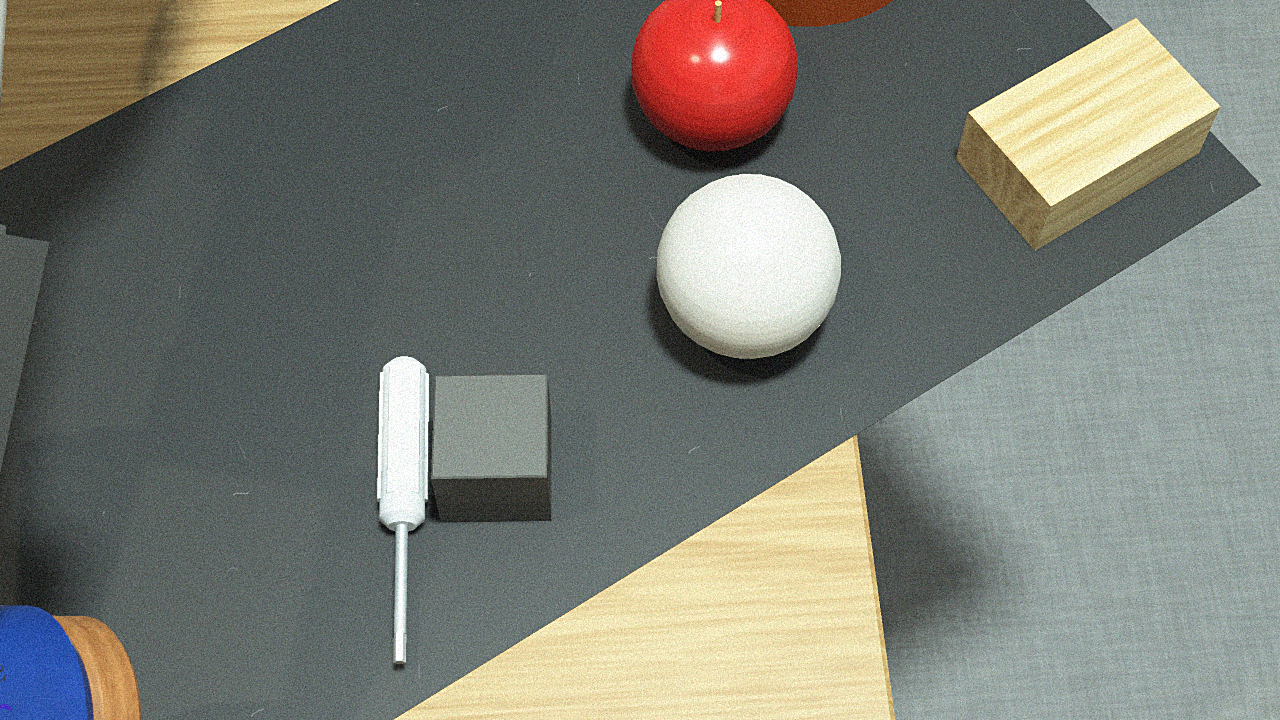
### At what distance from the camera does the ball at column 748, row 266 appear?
about 0.664 m

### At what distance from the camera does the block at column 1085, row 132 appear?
about 0.725 m

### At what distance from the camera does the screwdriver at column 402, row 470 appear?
about 0.678 m

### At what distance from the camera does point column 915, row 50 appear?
about 0.783 m

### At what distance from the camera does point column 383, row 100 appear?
about 0.771 m

